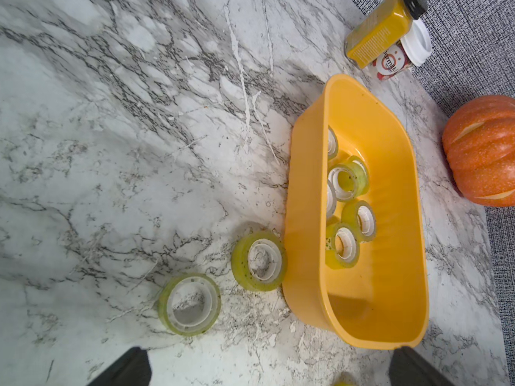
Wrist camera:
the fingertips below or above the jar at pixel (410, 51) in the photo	Below
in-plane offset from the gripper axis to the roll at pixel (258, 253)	Left: 5mm and down: 39mm
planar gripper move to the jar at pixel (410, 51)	Right: 212mm and up: 119mm
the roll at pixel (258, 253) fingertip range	125mm
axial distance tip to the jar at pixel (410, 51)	371mm
